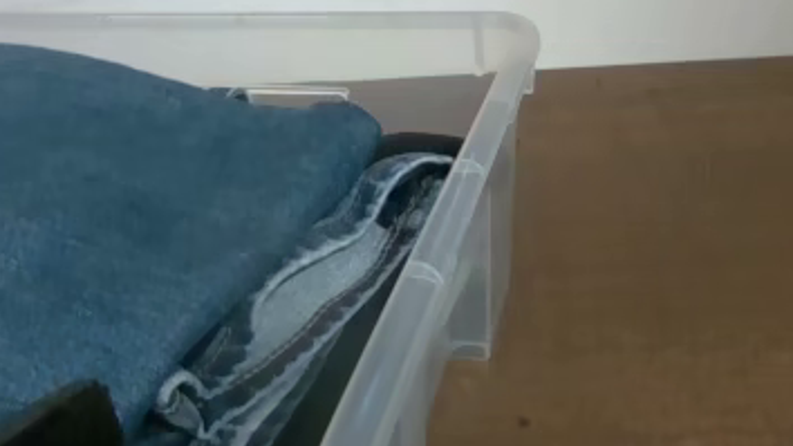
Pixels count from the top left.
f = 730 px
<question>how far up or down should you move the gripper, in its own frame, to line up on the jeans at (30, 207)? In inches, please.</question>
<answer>1.9 inches down.</answer>
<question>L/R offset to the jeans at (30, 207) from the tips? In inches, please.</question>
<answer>5.8 inches to the left.</answer>
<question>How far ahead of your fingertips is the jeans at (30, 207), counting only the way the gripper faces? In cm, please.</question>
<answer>14.3 centimetres.</answer>
